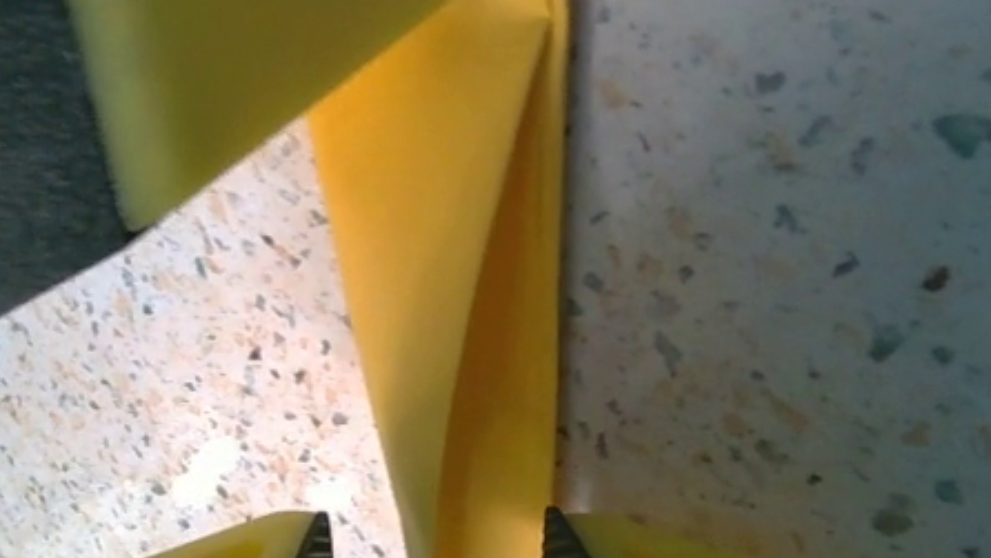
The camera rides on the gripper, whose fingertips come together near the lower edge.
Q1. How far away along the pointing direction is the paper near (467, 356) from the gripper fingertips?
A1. Around 0.012m

